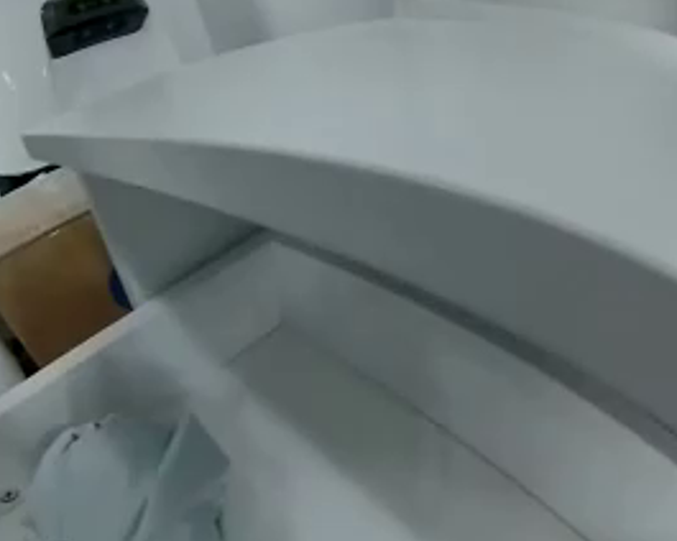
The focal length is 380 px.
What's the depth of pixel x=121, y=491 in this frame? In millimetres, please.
129 mm
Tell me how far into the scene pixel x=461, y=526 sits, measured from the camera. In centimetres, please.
20.3 cm
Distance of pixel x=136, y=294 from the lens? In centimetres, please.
22.6 cm
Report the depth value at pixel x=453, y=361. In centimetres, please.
22.5 cm
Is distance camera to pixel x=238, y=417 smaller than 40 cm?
yes
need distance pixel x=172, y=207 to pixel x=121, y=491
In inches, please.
6.6 in
